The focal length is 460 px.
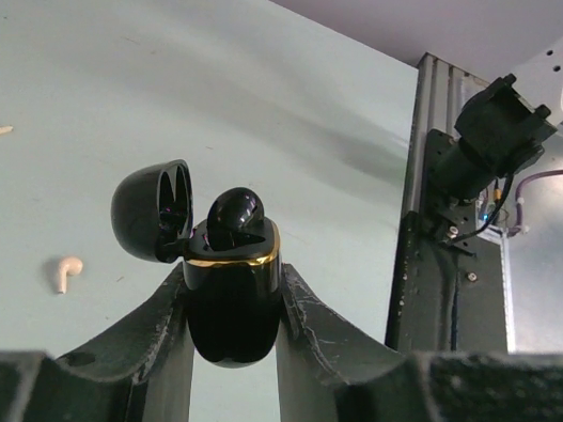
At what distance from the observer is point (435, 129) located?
0.660 metres

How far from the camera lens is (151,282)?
38.9cm

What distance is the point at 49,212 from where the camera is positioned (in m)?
0.393

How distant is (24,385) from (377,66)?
0.760 meters

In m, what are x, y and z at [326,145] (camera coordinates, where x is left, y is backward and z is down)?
(-0.054, -0.578, -0.081)

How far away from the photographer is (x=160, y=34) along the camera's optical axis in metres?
0.598

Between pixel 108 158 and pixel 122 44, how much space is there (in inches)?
7.57

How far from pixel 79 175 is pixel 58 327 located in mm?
153

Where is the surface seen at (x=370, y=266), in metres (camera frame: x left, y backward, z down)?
(-0.091, -0.488, 0.058)

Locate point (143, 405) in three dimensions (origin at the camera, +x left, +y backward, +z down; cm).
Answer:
(1.9, -6.2, 2.7)

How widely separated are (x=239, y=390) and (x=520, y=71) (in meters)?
0.404

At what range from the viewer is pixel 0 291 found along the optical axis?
33.9 centimetres

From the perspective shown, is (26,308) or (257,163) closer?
(26,308)

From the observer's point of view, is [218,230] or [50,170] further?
[50,170]

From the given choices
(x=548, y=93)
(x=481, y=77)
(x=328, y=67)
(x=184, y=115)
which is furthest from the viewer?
(x=481, y=77)

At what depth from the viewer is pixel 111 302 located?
36.5cm

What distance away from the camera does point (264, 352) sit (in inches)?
4.24

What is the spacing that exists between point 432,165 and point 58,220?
44.9cm

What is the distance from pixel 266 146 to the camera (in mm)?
539

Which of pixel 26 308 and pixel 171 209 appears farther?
pixel 26 308

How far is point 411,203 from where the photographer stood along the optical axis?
56.4 centimetres

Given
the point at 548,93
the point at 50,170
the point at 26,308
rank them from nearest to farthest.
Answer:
the point at 26,308 → the point at 50,170 → the point at 548,93

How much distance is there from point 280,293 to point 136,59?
0.517m
